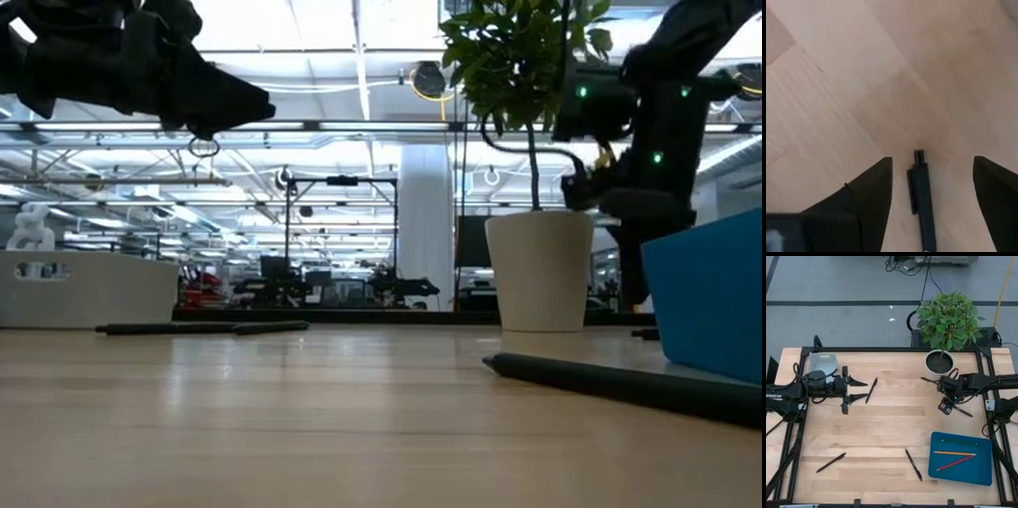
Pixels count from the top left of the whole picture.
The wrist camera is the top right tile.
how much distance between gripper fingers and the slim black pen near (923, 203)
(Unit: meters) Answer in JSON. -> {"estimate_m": 0.044}
